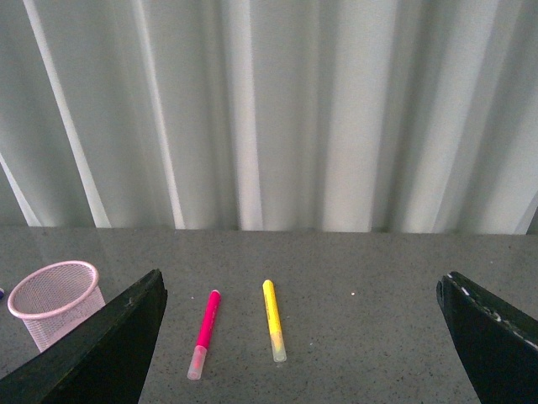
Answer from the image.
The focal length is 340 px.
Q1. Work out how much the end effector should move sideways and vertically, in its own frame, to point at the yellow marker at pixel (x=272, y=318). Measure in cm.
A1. It's 0.5 cm left and 28.3 cm down in the gripper's frame.

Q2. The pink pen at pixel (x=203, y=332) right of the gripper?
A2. No.

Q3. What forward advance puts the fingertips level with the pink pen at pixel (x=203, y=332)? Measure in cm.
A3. About 21.3 cm along the axis.

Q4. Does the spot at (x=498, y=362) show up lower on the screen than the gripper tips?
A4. Yes.

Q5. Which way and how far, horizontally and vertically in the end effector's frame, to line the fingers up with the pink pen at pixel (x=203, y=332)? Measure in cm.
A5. In gripper coordinates, pointing the fingers straight at the pink pen at pixel (x=203, y=332) calls for a shift of 9.3 cm left and 28.5 cm down.

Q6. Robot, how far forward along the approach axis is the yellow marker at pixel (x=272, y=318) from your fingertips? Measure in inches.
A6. Around 9.2 in forward.

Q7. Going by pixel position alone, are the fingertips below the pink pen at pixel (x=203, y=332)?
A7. No.

